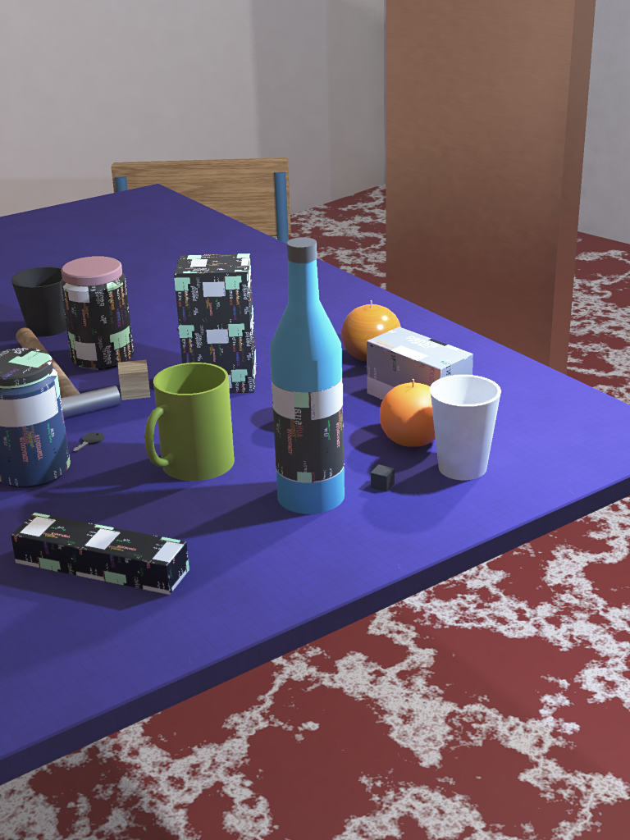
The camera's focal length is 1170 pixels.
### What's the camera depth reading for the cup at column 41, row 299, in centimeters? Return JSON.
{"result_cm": 171}

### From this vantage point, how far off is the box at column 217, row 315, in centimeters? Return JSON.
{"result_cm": 151}

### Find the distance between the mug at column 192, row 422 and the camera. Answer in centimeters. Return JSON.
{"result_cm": 132}

